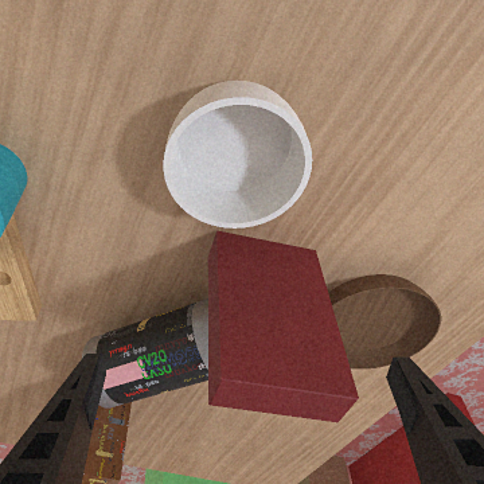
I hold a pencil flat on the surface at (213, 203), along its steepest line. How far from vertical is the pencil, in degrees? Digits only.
5
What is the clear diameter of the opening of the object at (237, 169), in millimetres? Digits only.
82
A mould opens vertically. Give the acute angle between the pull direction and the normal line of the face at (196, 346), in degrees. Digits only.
44
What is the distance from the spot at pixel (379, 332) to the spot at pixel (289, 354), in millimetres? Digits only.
189
